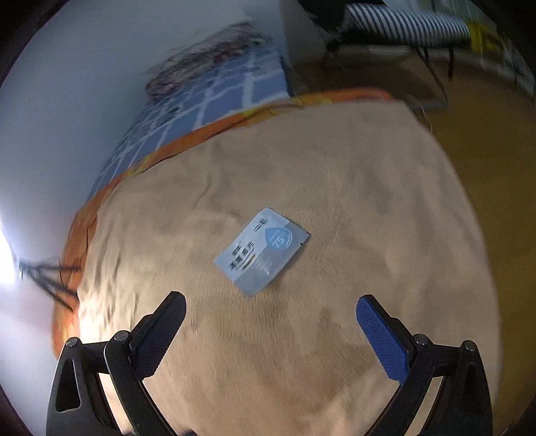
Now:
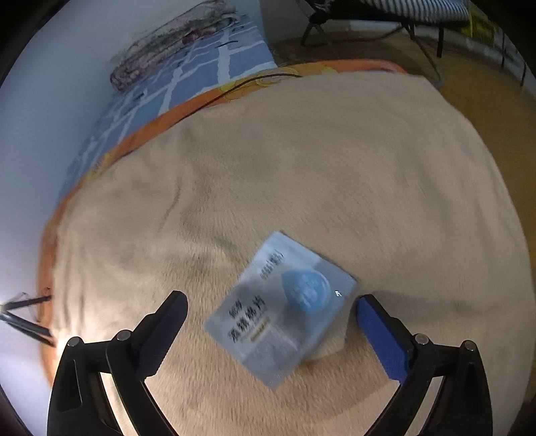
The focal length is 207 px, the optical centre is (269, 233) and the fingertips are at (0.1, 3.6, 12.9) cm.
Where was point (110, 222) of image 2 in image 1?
[151, 204]
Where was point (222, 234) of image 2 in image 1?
[235, 209]
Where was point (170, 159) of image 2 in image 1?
[204, 164]
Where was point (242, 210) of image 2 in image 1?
[249, 196]
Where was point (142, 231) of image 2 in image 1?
[180, 208]
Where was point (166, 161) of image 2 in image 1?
[201, 165]
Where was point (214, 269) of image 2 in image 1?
[227, 228]
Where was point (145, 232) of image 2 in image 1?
[182, 209]
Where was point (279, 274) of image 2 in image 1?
[263, 229]
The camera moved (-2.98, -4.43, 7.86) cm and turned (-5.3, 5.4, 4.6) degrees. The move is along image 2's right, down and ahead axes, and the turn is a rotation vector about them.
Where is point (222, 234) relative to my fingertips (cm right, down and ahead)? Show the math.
In image 1: (235, 209)
Lens distortion: small
With the camera's turn undone = (235, 209) rotated by (5.3, -5.4, -4.6) degrees = (211, 192)
Disparity in y = 192 - 234 = -42 px
Pixels from centre = 192 - 233 = -41 px
Depth = (focal length * move down - pixels from centre * move ahead) / disparity = (207 * (-4.43) - (-41) * 7.86) / (-42) = (-917.01 - (-322.26)) / (-42) = -594.75 / (-42) = 14.2 cm
Right of the camera = (x - centre x) * depth / focal length = (222 - 269) * 14.2 / 207 = -3.2 cm
Down from the camera = (y - centre y) * depth / focal length = (234 - 233) * 14.2 / 207 = 0.1 cm
From the fingertips = (right, down, depth) - fingertips = (-3.2, 0.1, 14.2) - (0.1, 3.6, 12.9) = (-3.3, -3.5, 1.3) cm
Between the fingers? no
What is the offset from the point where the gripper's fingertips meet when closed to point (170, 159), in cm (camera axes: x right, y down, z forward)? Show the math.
In image 1: (204, 164)
Lens distortion: too large to triangulate
Depth ≈ 19.0 cm
Right of the camera ≈ -10.4 cm
Down from the camera ≈ -7.8 cm
From the fingertips = (right, down, depth) - fingertips = (-10.4, -7.8, 19.0) - (0.1, 3.6, 12.9) = (-10.5, -11.4, 6.1) cm
Between the fingers? no
